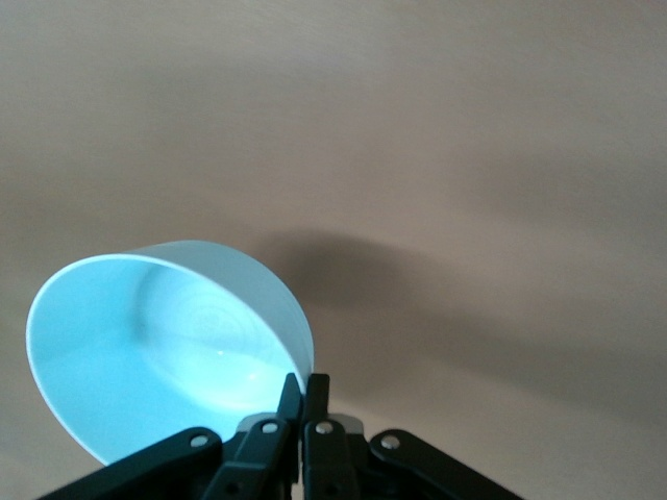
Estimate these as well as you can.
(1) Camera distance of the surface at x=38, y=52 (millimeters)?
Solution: 256
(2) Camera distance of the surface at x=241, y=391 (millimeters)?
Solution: 199
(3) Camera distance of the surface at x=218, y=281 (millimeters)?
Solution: 135
